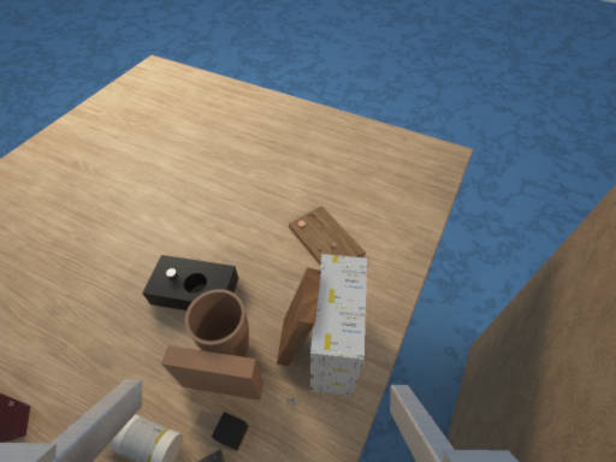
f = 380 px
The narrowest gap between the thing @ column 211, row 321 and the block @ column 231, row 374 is 6 mm.
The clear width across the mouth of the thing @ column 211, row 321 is 71 mm.
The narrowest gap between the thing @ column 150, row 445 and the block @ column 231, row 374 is 57 mm.
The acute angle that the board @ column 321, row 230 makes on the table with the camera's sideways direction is 55 deg.
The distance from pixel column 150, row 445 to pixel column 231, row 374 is 138 mm.
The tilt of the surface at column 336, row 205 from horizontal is 0 deg.
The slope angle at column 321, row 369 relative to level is 90 deg.
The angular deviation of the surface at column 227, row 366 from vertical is 90 deg.
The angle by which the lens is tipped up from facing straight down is 37 deg.
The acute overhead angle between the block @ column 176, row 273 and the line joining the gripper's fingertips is 10 deg.
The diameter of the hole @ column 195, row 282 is 38 mm.
